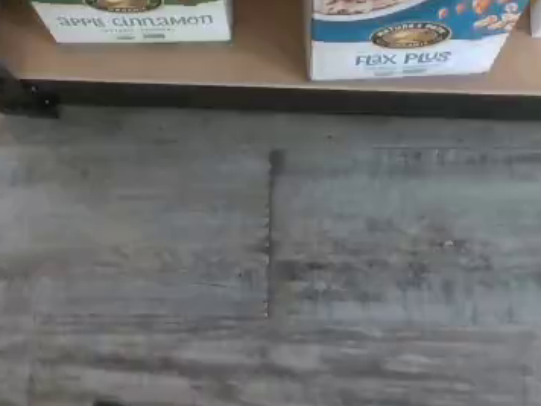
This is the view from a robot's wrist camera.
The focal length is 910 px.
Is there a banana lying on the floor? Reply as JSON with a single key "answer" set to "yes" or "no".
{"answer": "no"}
Depth of the point at x=155, y=110 from the viewer? Answer in m. Round it. Tell me briefly.
I'd estimate 0.73 m.
How far is it from the point at x=155, y=110 over to the bottom shelf at x=266, y=63? Answer in m. Round it. Tell me briefly.
I get 0.12 m.
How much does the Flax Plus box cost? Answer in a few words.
Can't tell from the photo.
Say whether the point at x=169, y=32 is located less than 1.2 m from the camera that shot this. Yes or no?
yes
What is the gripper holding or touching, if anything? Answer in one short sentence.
The gripper isn't seen holding or touching anything.
